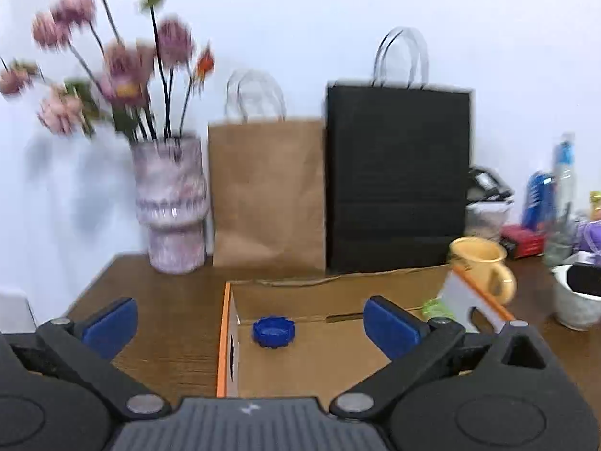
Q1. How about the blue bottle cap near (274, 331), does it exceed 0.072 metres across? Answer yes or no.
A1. no

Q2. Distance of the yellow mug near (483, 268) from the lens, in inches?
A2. around 17.8 inches

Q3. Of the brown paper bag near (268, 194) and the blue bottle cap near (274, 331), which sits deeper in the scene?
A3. the brown paper bag

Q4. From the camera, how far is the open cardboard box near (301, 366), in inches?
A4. around 15.4 inches

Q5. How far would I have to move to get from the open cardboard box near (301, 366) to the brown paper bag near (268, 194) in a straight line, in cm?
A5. around 31.6 centimetres

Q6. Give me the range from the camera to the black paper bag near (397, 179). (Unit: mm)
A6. around 556 millimetres

